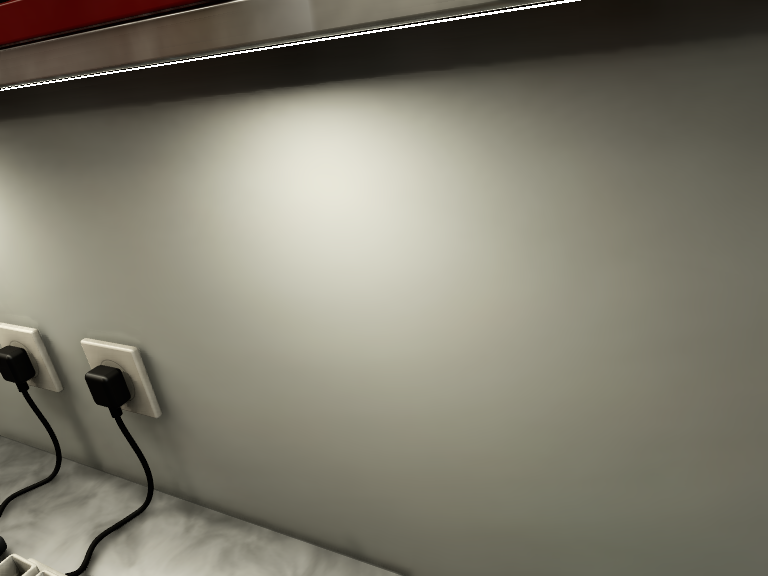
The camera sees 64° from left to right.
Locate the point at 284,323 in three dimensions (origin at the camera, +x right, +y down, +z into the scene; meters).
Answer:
(-0.081, 0.029, 0.497)

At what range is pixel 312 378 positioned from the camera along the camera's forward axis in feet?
1.673

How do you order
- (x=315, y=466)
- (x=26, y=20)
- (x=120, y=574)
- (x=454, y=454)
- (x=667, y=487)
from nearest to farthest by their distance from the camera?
1. (x=26, y=20)
2. (x=667, y=487)
3. (x=454, y=454)
4. (x=315, y=466)
5. (x=120, y=574)

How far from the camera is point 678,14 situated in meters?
0.279

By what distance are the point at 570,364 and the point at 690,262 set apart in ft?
0.321

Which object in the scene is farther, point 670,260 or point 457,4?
point 670,260

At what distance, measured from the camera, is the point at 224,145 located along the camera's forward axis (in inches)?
17.54

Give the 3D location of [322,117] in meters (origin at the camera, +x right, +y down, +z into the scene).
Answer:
(-0.040, -0.110, 0.395)

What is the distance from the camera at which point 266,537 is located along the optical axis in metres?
0.626

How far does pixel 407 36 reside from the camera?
1.131 feet

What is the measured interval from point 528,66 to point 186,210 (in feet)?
0.976

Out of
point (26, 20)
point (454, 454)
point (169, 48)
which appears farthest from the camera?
point (454, 454)

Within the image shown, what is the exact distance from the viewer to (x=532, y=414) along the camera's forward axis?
16.40 inches

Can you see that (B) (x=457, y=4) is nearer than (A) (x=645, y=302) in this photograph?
Yes

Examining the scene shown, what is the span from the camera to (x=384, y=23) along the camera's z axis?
241mm

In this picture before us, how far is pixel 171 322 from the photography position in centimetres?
57.2

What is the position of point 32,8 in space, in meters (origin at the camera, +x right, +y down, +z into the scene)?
(-0.182, -0.145, 0.318)

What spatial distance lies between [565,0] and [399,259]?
8.77 inches

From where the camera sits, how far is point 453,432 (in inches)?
18.08

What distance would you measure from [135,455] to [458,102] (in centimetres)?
58.6

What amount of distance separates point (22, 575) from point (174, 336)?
0.265 m

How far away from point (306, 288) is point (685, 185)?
269mm

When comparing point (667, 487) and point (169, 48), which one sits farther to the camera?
point (667, 487)
